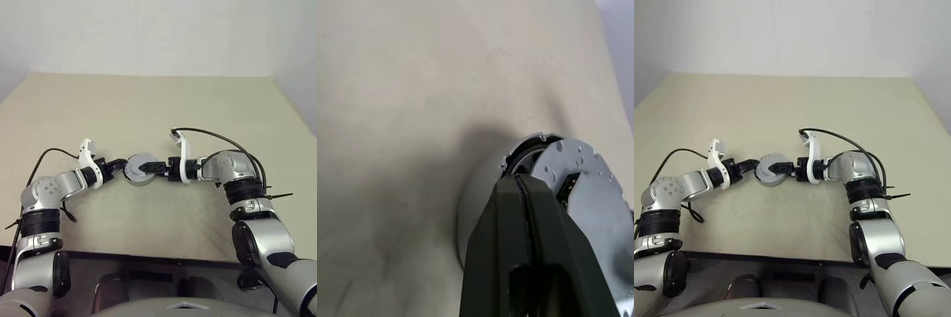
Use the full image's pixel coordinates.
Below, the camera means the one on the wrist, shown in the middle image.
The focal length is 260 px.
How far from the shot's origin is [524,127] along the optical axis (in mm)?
220

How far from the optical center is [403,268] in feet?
0.371

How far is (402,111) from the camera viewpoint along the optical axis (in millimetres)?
135

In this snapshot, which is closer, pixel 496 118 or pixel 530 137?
pixel 530 137

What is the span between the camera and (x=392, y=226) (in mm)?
115

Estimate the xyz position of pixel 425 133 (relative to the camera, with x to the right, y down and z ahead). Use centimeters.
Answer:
(-2.7, -1.4, 14.2)

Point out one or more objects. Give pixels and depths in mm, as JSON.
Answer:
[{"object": "lid", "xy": [598, 224], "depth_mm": 118}]

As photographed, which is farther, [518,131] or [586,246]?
[518,131]

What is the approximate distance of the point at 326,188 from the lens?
0.101 metres

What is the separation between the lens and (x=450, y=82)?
0.554 feet

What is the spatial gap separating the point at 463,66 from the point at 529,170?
97mm

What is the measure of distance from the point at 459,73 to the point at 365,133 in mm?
86

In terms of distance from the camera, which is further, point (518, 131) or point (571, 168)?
point (518, 131)

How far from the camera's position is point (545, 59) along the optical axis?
29.5 centimetres

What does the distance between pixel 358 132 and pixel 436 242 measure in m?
0.063

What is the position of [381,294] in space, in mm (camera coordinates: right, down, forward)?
(-37, 55, 105)

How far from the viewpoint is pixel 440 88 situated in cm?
16.1

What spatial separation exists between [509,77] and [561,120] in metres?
0.090
